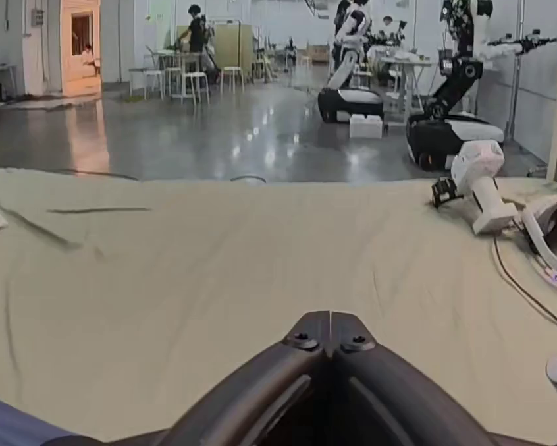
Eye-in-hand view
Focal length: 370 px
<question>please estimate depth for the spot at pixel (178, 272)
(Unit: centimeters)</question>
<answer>60.5 centimeters</answer>
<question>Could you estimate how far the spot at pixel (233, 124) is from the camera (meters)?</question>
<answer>3.877 meters</answer>
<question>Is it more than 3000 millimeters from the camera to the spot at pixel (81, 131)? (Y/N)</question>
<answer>Y</answer>
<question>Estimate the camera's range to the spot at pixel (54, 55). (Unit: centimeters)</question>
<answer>610.4 centimeters</answer>
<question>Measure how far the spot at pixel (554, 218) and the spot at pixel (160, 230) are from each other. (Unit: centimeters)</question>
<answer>77.8 centimeters</answer>
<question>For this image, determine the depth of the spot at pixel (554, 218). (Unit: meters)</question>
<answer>0.591 meters</answer>
